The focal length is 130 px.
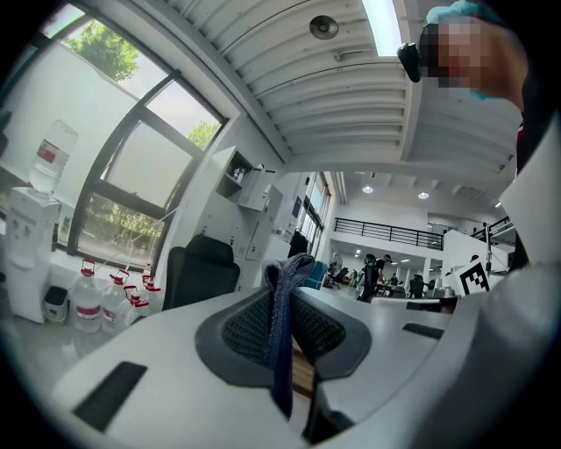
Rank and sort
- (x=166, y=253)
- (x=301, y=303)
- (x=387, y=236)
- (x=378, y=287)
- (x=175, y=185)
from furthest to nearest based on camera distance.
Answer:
1. (x=387, y=236)
2. (x=378, y=287)
3. (x=175, y=185)
4. (x=166, y=253)
5. (x=301, y=303)

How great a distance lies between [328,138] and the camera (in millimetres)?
1836

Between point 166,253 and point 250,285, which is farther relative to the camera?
point 250,285

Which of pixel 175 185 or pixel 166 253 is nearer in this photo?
pixel 166 253

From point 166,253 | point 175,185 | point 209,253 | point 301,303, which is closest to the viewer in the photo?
point 301,303

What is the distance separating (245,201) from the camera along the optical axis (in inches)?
46.87

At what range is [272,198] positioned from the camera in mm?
1611

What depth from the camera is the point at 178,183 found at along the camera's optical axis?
53.03 inches

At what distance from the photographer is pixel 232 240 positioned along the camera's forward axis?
1.205 metres

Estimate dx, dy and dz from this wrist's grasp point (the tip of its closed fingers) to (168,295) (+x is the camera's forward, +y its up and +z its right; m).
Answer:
(0.534, -0.410, -0.709)

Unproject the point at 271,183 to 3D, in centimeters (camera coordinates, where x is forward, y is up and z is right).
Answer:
(119.6, 35.7, -6.8)

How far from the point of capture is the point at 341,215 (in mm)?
7295

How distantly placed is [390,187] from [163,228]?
9.082 meters

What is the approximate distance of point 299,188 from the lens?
321.1cm

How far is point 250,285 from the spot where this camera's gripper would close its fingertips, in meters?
1.597

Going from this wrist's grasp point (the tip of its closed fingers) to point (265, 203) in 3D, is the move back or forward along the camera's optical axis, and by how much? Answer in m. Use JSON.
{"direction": "forward", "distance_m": 1.039}

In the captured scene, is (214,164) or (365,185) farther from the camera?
(365,185)

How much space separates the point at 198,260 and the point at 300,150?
239.9cm

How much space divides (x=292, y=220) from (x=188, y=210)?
2.349m

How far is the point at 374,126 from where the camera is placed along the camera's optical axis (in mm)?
1333

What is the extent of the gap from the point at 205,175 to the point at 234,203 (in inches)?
15.60

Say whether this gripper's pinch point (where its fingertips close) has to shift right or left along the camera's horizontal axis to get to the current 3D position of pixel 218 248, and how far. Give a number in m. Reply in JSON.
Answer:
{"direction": "left", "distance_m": 0.461}

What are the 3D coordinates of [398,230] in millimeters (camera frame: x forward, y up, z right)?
(5566, -402, 6222)

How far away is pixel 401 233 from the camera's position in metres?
5.405

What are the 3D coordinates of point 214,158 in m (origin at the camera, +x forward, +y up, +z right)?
(1.220, 0.663, -0.663)

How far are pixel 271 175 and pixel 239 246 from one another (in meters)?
0.760

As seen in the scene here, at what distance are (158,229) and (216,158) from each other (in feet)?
3.390
